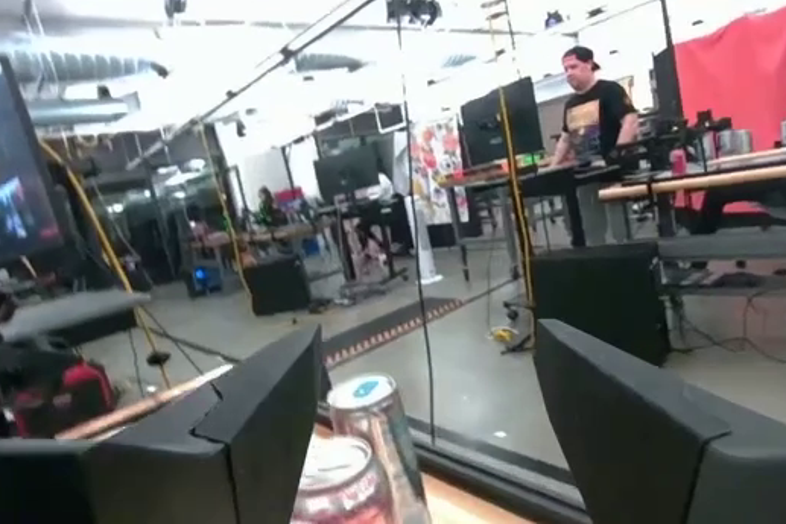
Question: In this wrist-cam shot, is the silver can at column 368, row 416 on the left or the right side of the fingers? Use a full sentence.
Answer: For alignment with the silver can at column 368, row 416, the direction of travel is left.

Question: Is the red Zero can at column 345, row 488 less than 10 in away from the gripper tips or not?
Answer: yes

Question: How far away along the pointing direction is the silver can at column 368, row 416 from the gripper fingertips? Use a full sentence.
Answer: The approach depth from the fingertips to the silver can at column 368, row 416 is about 7.2 in.

Question: Vertical misalignment, gripper frame, to the silver can at column 368, row 416: how much and which way? Use a full sentence.
Answer: In the gripper frame, the vertical correction needed to align with the silver can at column 368, row 416 is 6.6 in down.

